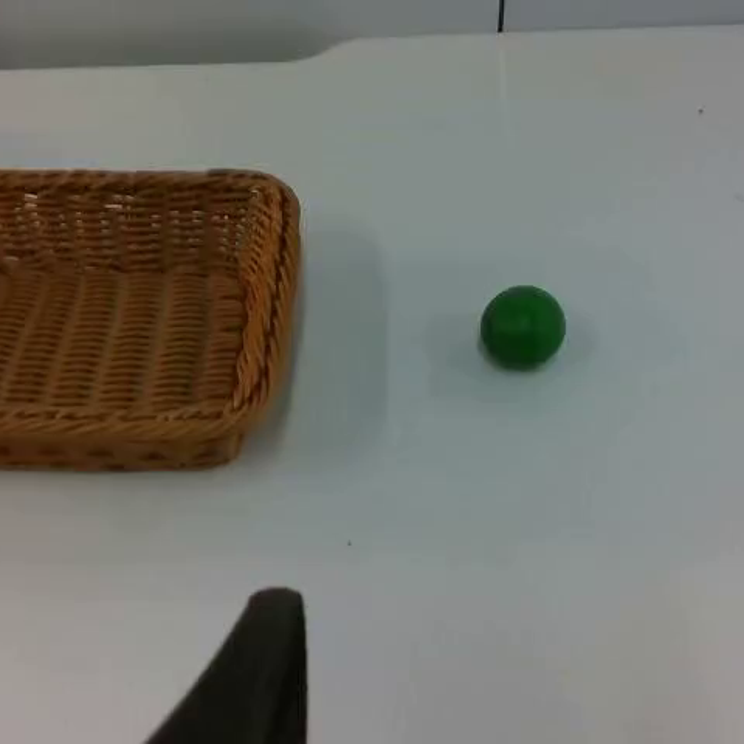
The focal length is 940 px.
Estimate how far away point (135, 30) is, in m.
0.736
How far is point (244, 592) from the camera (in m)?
0.428
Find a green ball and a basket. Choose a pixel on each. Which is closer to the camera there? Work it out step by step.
Green ball: at (524, 324), depth ≈ 47.7 cm
Basket: at (53, 318), depth ≈ 52.6 cm
Compare the depths: 47.7 < 52.6
Closer: green ball
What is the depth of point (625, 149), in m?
0.626
